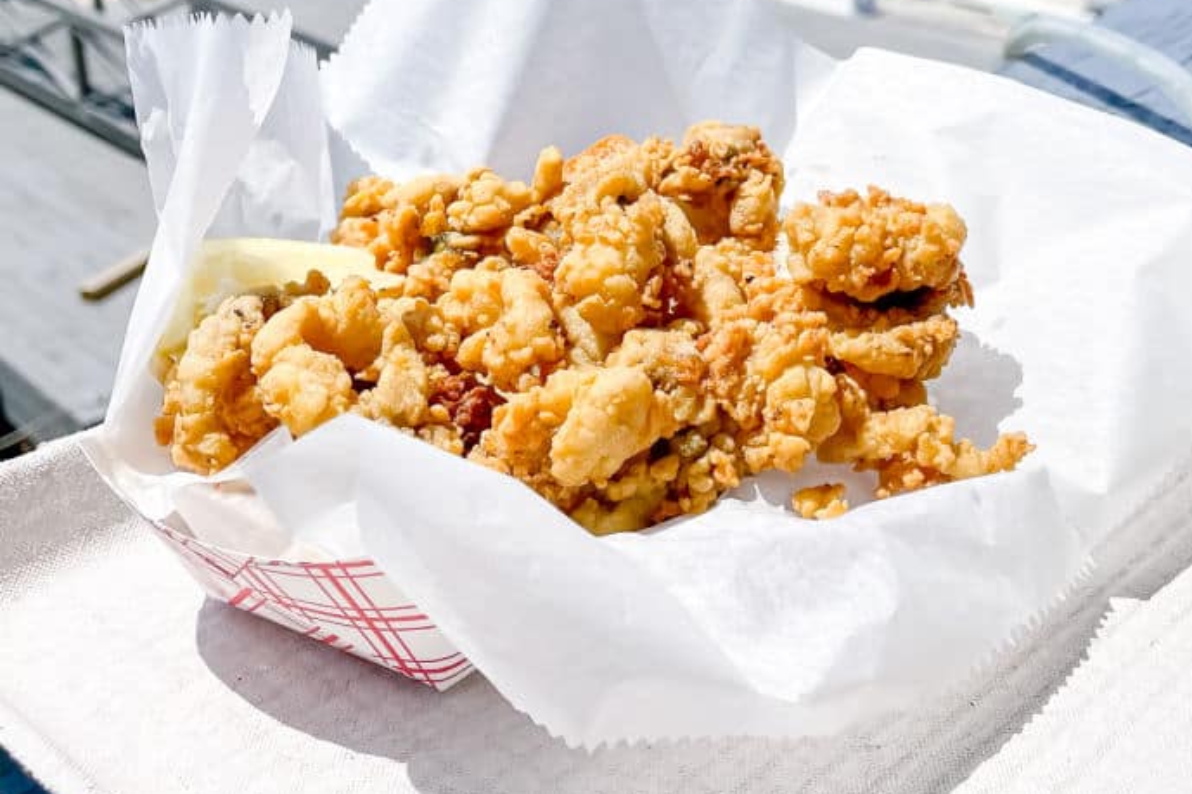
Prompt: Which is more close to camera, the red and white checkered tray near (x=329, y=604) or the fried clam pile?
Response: the red and white checkered tray

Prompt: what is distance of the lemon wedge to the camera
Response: about 14.6 inches

